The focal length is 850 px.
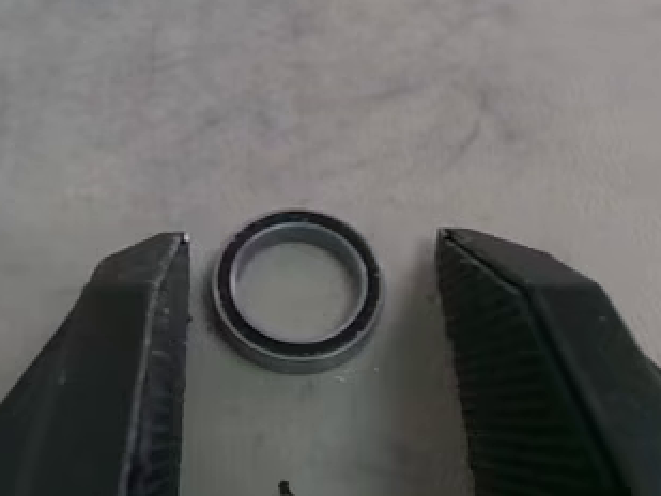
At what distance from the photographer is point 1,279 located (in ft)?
0.323

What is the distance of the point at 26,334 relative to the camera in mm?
95

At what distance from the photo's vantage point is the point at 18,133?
11.0cm

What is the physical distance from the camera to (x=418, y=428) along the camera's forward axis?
0.093 meters

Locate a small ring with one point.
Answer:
(296, 289)

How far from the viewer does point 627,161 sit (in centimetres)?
11.3

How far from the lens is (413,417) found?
3.68 inches

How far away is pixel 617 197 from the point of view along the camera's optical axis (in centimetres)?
11.0

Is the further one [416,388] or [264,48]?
[264,48]

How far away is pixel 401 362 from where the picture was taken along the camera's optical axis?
0.317ft

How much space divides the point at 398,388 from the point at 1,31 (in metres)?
0.078

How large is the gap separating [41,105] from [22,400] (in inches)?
1.90

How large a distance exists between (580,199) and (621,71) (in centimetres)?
2.4

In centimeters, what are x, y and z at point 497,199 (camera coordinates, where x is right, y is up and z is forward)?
(2.1, 0.6, 10.9)

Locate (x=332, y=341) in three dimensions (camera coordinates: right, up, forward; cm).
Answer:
(0.0, -1.0, 9.6)

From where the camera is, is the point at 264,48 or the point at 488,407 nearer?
the point at 488,407
